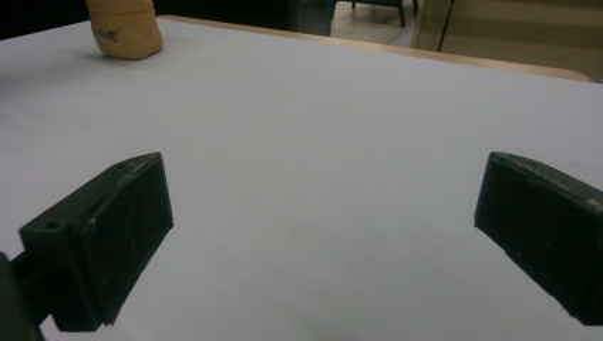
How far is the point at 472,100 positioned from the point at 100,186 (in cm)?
33.1

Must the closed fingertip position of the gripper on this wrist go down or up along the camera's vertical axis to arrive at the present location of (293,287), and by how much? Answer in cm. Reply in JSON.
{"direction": "down", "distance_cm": 5.2}

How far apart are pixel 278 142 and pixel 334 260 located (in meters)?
0.121

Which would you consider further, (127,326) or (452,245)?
(452,245)

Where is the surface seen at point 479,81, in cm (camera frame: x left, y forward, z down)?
(-19.9, 34.2, -9.9)

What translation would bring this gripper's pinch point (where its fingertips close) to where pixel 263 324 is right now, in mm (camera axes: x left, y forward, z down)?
(26, 27, 63)

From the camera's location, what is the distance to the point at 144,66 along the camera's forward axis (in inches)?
15.64

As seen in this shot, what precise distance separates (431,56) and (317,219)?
0.391 metres

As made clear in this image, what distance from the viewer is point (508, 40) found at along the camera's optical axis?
50.78 inches

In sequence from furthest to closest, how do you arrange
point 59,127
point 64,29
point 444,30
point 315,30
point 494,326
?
1. point 315,30
2. point 444,30
3. point 64,29
4. point 59,127
5. point 494,326

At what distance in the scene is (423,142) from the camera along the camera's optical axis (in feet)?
0.821

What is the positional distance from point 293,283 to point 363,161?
0.370ft

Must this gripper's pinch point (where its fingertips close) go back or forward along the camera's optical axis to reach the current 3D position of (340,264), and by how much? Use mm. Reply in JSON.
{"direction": "forward", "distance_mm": 51}

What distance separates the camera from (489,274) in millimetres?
155

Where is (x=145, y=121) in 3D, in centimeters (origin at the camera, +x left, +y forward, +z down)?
(14.5, 28.7, -4.5)

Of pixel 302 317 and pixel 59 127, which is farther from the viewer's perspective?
pixel 59 127

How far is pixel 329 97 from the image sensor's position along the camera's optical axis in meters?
0.319

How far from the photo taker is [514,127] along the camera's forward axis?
0.872 ft

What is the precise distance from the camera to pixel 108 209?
2.48 inches

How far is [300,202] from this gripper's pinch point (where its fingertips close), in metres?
0.090

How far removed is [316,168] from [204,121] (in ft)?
0.408

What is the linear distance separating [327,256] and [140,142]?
0.620 ft

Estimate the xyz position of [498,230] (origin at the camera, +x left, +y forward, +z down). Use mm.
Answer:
(-53, 83, 16)

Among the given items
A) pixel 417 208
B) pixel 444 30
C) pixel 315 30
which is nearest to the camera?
pixel 417 208

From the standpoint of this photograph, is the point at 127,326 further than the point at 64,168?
No

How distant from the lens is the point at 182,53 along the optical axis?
0.435 meters

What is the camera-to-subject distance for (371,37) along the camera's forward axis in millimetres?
2870
